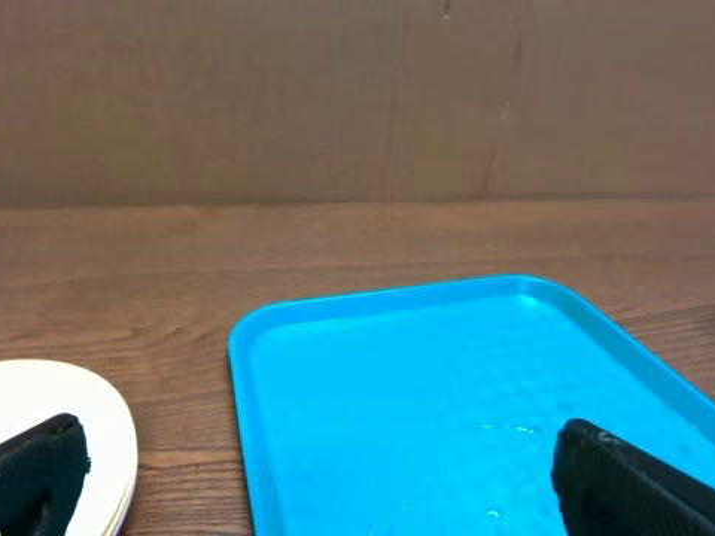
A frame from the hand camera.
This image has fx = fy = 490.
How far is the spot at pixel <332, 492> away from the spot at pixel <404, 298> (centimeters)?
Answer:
approx 19.2 centimeters
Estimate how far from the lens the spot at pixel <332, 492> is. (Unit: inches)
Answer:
10.4 inches.
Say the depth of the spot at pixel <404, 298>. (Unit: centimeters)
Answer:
That's 42.2 centimeters.
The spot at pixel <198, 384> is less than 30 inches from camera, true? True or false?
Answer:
True.
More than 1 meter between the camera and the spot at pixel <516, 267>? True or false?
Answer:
False.
